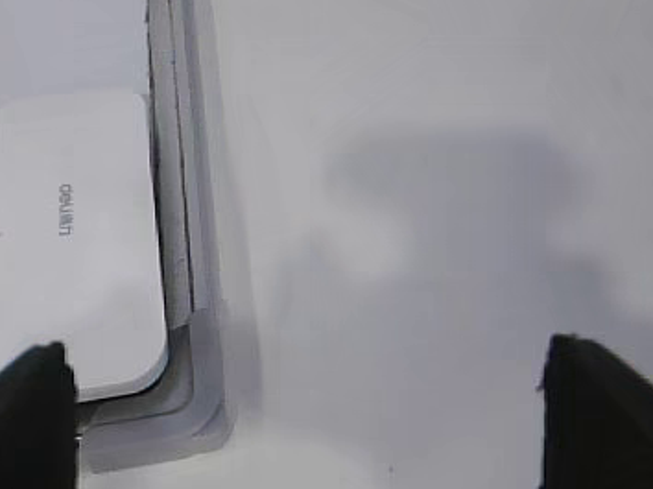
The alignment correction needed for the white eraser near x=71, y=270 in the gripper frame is 7.8cm to the left and 7.6cm down.
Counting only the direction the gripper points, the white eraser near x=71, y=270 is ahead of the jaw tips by 17.9cm.
